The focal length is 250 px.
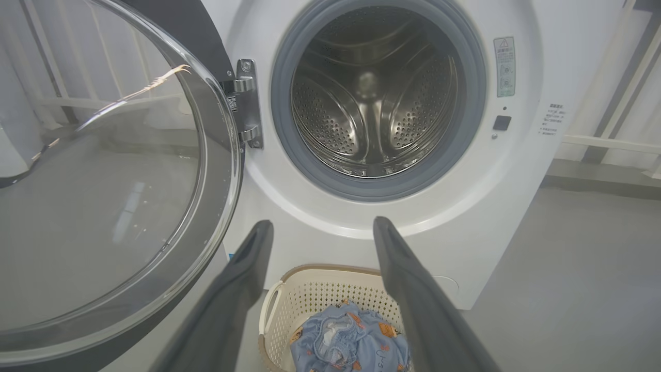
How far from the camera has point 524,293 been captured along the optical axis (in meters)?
0.651

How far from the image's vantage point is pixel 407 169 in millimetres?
454

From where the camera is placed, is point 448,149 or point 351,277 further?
point 351,277

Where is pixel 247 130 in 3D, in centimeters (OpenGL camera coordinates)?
(-12.6, 7.7, -39.3)

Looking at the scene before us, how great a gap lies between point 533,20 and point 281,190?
1.439 feet

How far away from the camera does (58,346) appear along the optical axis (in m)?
0.159

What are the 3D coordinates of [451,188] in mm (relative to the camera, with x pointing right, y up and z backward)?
(210, -13, -444)

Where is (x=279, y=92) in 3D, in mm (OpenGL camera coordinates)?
(-75, 133, -388)

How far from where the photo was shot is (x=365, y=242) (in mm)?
501

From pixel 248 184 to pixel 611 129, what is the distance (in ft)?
5.441

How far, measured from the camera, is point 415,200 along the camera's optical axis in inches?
18.29

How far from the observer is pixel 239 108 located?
0.376m

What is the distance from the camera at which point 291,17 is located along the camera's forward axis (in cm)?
33.5

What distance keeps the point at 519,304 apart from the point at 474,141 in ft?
1.612

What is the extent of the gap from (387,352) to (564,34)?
53.4 cm

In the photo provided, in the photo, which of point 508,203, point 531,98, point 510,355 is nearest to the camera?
point 531,98

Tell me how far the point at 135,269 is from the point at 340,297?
1.315ft

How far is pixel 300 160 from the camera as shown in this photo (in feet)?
1.477

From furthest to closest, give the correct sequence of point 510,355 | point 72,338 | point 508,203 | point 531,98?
1. point 510,355
2. point 508,203
3. point 531,98
4. point 72,338

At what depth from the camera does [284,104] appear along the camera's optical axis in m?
0.399

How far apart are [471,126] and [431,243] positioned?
0.740 ft

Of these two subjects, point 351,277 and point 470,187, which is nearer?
point 470,187
